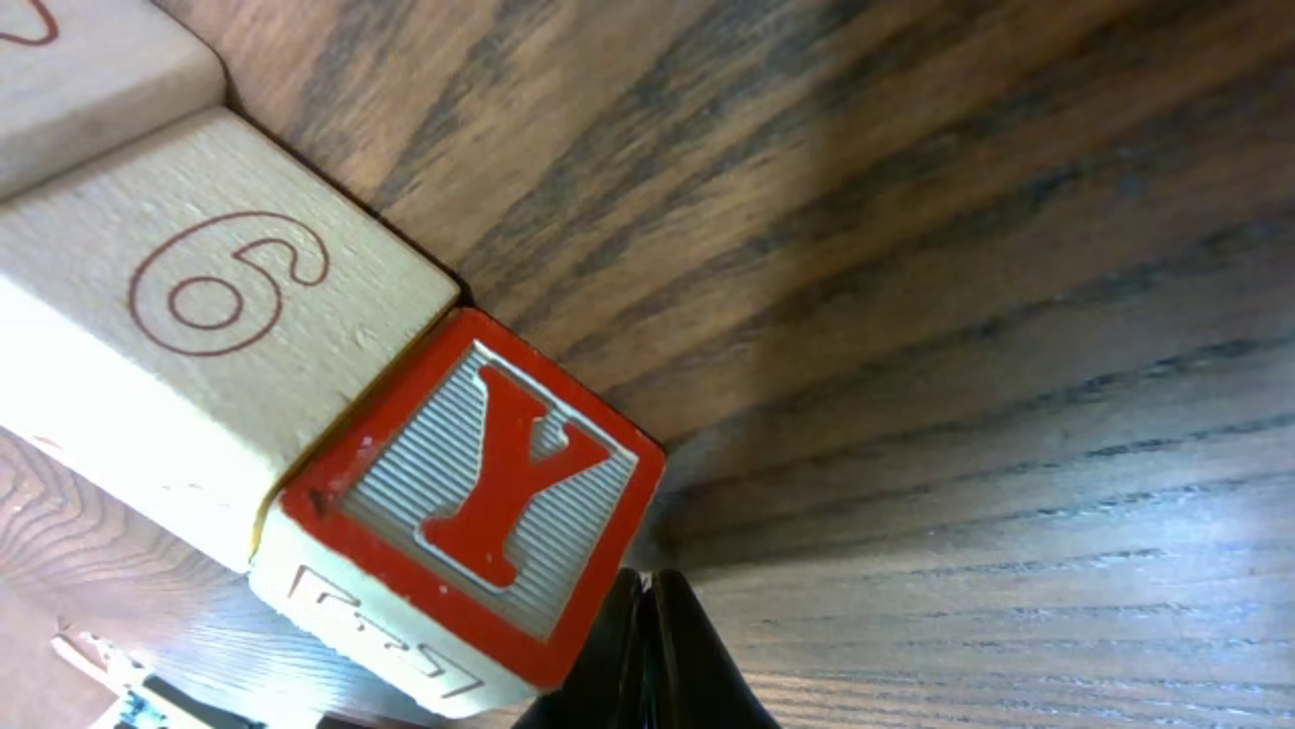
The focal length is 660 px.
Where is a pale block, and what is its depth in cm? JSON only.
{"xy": [217, 300], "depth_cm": 5.6}
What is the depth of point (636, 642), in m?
0.072
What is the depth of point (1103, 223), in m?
0.043
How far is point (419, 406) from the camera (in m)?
0.063
